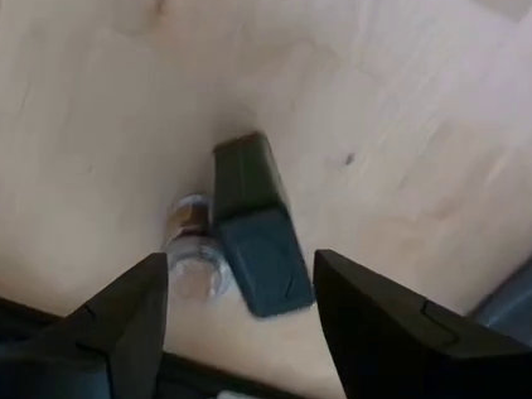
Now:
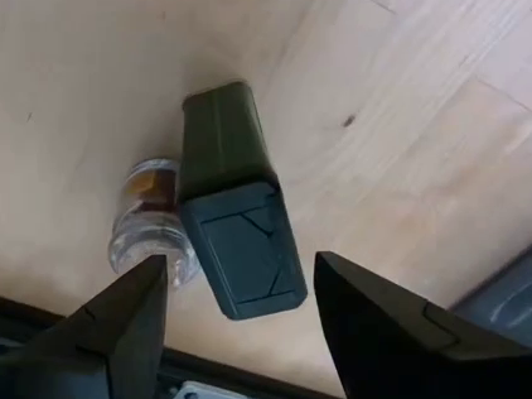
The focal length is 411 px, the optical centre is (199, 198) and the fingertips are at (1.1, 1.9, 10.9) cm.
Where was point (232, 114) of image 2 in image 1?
[252, 158]
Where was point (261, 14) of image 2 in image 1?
[273, 83]
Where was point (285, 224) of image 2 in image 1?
[294, 240]
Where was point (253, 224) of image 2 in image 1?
[270, 242]
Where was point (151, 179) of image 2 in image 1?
[189, 212]
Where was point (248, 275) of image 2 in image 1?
[269, 281]
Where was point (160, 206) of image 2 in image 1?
[197, 232]
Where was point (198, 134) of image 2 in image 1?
[225, 174]
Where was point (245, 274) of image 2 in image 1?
[266, 280]
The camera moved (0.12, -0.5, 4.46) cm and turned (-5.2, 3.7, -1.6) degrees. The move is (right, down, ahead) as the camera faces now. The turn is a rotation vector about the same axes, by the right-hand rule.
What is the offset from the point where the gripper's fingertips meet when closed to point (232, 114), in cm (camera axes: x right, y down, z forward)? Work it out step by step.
Same point in image 1: (252, 158)
Lens distortion: small
Without the rotation = (252, 158) rotated by (5.2, -3.7, 1.6) degrees = (227, 121)
Disparity in y = 121 - 114 = 7 px, too small to triangulate
Depth by eye ≈ 15.0 cm
Right of the camera = (x - centre x) * depth / focal length = (232 - 199) * 15.0 / 411 = 1.2 cm
Down from the camera = (y - centre y) * depth / focal length = (114 - 198) * 15.0 / 411 = -3.1 cm
From the fingertips = (right, down, depth) - fingertips = (1.2, -3.1, 15.0) - (1.1, 1.9, 10.9) = (0.1, -5.0, 4.1) cm
Is that point where the fingertips would close? no
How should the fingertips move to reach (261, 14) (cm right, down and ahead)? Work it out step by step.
Same point in image 1: (273, 83)
Lens distortion: small
Without the rotation = (273, 83) rotated by (5.2, -3.7, 1.6) degrees = (251, 45)
Disparity in y = 45 - 14 = 31 px
Pixels from centre = 45 - 198 = -153 px
Depth = (focal length * move down - pixels from centre * move ahead) / disparity = (411 * (-0.5) - (-153) * 4.46) / 31 = (-205.5 - (-682.38)) / 31 = 476.88 / 31 = 15.4 cm
Right of the camera = (x - centre x) * depth / focal length = (261 - 199) * 15.4 / 411 = 2.3 cm
Down from the camera = (y - centre y) * depth / focal length = (14 - 198) * 15.4 / 411 = -6.9 cm
From the fingertips = (right, down, depth) - fingertips = (2.3, -6.9, 15.4) - (1.1, 1.9, 10.9) = (1.2, -8.8, 4.5) cm
Is that point where the fingertips would close? no
